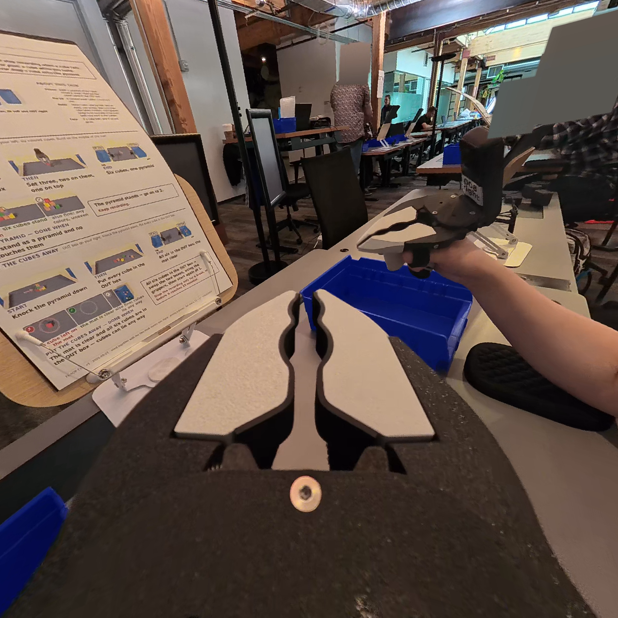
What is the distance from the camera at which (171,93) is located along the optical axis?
2.364 m

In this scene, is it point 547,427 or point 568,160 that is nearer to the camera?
point 547,427

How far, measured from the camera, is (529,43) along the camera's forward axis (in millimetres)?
4882

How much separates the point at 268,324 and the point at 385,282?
0.581 m

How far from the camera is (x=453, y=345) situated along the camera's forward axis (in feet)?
1.461

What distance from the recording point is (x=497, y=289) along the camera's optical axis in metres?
0.372

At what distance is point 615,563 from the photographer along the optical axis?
10.15 inches

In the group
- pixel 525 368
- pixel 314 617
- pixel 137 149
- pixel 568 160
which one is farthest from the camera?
pixel 568 160

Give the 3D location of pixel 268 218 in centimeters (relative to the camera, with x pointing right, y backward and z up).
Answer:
(-17.2, -112.0, 38.5)

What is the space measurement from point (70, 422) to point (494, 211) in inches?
28.15

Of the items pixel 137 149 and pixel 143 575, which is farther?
pixel 137 149

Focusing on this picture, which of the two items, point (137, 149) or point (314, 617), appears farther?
point (137, 149)

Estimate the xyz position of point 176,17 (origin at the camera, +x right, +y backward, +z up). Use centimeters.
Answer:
(-195.1, -386.2, 428.3)

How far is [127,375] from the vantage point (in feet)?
1.700

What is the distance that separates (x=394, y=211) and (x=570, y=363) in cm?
31.7

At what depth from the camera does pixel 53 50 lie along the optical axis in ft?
1.240

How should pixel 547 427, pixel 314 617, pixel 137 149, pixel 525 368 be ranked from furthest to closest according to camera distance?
pixel 525 368
pixel 137 149
pixel 547 427
pixel 314 617

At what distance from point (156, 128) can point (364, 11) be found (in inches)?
164.28

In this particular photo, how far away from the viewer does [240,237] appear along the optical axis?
347.8cm

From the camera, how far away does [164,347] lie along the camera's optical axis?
57.7cm

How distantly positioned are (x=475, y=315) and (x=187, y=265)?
609 millimetres

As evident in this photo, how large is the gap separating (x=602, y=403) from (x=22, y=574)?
0.690m

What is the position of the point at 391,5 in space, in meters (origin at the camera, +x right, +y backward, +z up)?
(1.381, -4.411, 5.078)
